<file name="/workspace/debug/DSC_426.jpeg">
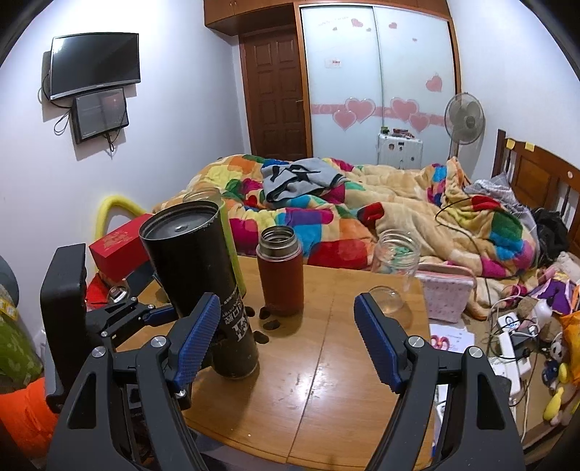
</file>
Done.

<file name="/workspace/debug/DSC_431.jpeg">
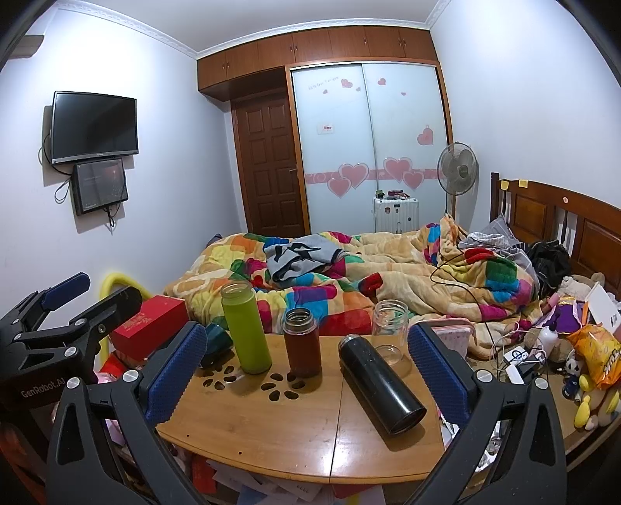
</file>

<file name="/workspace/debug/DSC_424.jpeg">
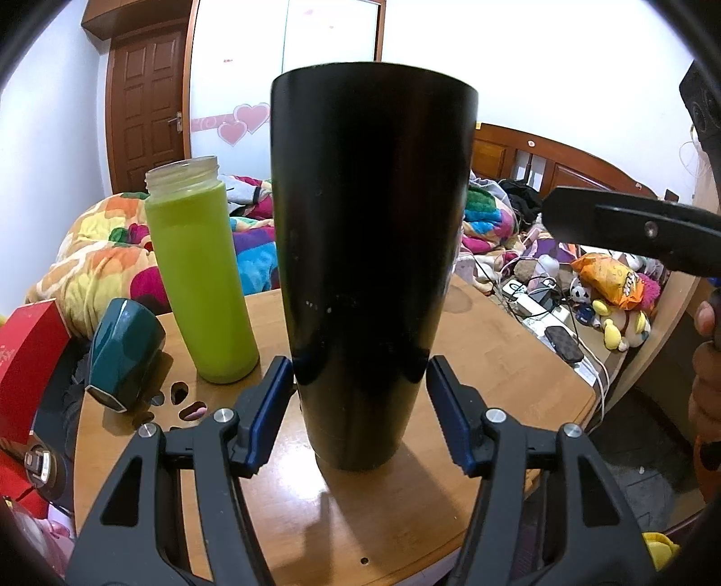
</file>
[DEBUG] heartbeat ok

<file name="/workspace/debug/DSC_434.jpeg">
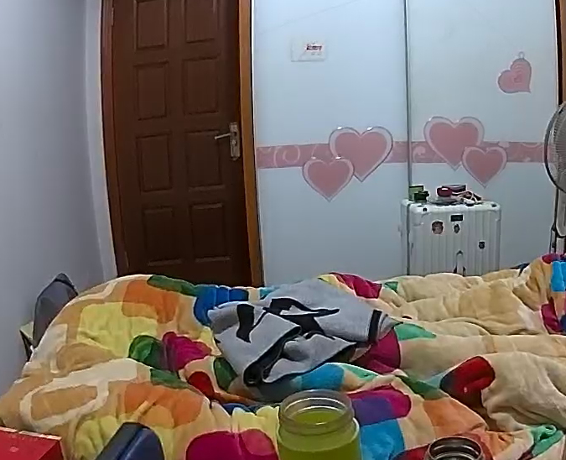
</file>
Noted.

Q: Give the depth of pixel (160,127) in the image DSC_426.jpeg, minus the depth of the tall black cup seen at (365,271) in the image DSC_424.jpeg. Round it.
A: 1.38 m
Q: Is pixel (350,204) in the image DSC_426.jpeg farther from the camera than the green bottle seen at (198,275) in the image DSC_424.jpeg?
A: Yes
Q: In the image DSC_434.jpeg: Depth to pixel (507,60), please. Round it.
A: 2.23 m
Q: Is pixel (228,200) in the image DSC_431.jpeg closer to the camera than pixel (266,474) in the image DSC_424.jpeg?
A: No
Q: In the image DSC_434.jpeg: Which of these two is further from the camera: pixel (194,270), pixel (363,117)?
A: Pixel (194,270)
